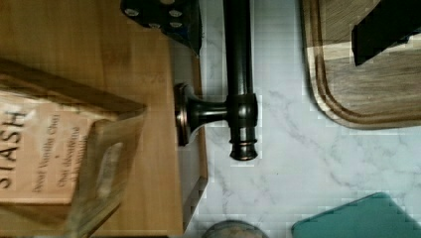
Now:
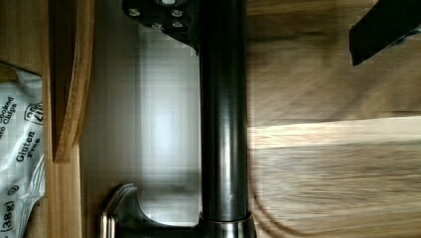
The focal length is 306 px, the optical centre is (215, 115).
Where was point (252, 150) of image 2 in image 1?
[326, 61]
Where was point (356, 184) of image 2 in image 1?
[400, 80]
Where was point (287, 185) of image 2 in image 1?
[351, 83]
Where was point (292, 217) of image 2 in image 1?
[354, 104]
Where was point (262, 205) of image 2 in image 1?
[333, 97]
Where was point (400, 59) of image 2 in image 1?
out of view
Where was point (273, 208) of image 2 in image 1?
[341, 99]
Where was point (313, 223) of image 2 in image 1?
[369, 107]
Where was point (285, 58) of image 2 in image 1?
out of view
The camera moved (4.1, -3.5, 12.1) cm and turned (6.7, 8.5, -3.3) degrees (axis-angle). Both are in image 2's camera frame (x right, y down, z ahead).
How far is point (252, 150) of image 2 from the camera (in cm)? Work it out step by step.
Match in image 1: (326, 61)
Lens distortion: small
Corrected for the turn = (326, 61) rotated by (-6.7, -8.5, 3.3) degrees = (278, 104)
Disparity in y = 104 - 150 = -46 px
Pixels from centre = 104 - 115 = -11 px
Depth = (focal length * move down - pixels from centre * move ahead) / disparity = (306 * (-3.5) - (-11) * 12.1) / (-46) = (-1071 - (-133.1)) / (-46) = -937.9 / (-46) = 20.4 cm
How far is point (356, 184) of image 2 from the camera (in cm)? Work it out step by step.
Match in image 1: (400, 80)
Lens distortion: small
Corrected for the turn = (400, 80) rotated by (-6.7, -8.5, 3.3) degrees = (343, 126)
Disparity in y = 126 - 184 = -58 px
Pixels from centre = 126 - 115 = 11 px
Depth = (focal length * move down - pixels from centre * move ahead) / disparity = (306 * (-3.5) - 11 * 12.1) / (-58) = (-1071 - 133.1) / (-58) = -1204.1 / (-58) = 20.8 cm
